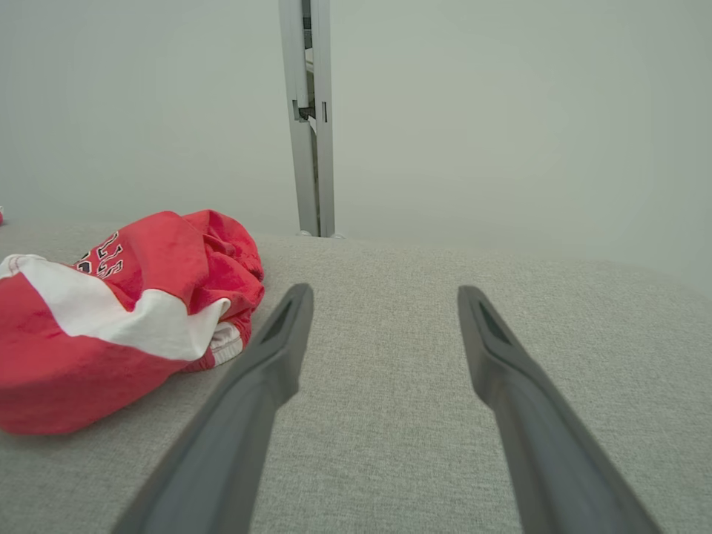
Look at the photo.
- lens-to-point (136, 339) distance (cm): 21
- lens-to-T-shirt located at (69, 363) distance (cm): 19
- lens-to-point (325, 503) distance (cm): 19
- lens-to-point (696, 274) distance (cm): 72
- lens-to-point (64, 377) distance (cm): 19
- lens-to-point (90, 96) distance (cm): 72
